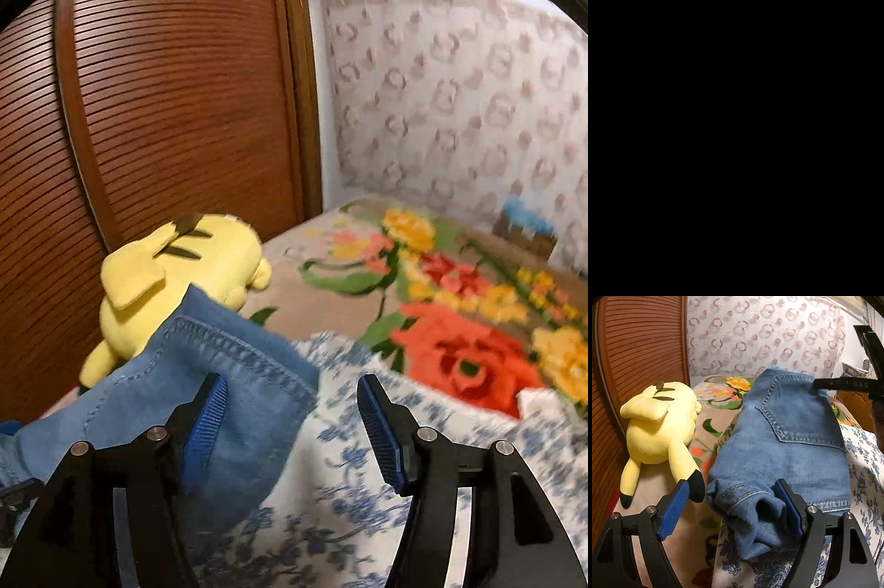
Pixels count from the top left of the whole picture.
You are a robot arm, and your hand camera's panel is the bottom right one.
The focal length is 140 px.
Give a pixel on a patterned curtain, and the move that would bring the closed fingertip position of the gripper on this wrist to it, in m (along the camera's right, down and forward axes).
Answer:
[757, 333], offset (0.266, -1.389, 1.214)

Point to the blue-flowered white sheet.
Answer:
(873, 487)

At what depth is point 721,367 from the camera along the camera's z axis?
1.684 meters

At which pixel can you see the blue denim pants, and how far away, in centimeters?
(783, 442), 14.1 centimeters

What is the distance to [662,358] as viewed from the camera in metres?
0.565

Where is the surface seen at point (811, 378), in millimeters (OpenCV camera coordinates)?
(113, -98, 175)

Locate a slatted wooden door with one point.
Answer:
(611, 362)

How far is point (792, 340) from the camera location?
1.337 metres

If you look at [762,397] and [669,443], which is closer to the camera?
[762,397]

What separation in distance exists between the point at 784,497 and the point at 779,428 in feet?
0.274

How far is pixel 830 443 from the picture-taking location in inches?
5.65

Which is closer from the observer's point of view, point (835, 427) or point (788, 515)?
point (788, 515)

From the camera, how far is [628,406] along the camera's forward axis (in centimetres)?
28.8

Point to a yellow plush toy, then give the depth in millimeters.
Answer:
(660, 430), 310 millimeters

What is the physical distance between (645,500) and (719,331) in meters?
1.874

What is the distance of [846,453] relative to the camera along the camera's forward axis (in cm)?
20.2

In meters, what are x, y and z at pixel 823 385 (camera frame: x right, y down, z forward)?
(0.121, -0.079, 0.157)

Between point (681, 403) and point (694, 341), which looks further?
point (694, 341)

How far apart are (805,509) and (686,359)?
108.6 cm

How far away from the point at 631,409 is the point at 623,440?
0.256 meters

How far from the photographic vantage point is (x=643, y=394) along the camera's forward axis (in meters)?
0.354

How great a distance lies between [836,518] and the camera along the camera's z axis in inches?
2.39
